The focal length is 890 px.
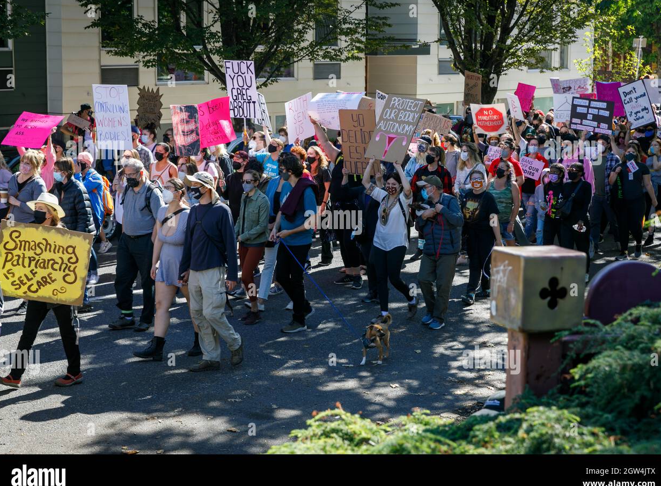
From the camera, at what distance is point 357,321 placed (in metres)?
10.4

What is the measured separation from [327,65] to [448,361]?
77.6 ft

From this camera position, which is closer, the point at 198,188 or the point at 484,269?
the point at 198,188

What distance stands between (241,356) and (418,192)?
15.0 feet

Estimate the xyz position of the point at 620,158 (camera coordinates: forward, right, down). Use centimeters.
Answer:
(1437, 466, -136)

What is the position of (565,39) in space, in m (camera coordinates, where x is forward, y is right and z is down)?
(26.39, 6.92, -5.99)

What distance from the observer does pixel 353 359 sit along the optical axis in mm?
9097

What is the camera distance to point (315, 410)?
751 cm

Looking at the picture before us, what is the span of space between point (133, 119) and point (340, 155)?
13.4 metres

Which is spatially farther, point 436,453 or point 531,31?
point 531,31

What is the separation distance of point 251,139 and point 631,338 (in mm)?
11449

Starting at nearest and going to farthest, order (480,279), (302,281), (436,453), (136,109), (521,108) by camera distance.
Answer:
(436,453)
(302,281)
(480,279)
(521,108)
(136,109)

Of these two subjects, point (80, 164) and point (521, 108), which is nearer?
point (80, 164)

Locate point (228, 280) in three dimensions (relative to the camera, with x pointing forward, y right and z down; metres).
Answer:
(8.45, -0.96, 0.35)

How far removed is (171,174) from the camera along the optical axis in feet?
39.9

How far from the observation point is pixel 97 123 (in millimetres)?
14017

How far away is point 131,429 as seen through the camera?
708cm

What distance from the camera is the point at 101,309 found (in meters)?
10.8

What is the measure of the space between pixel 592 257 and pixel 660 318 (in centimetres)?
919

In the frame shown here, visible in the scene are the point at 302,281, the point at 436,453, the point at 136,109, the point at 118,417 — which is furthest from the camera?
the point at 136,109

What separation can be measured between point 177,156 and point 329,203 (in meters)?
3.51

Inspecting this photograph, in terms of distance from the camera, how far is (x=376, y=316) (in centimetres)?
1064

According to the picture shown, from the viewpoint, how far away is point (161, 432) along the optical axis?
702cm
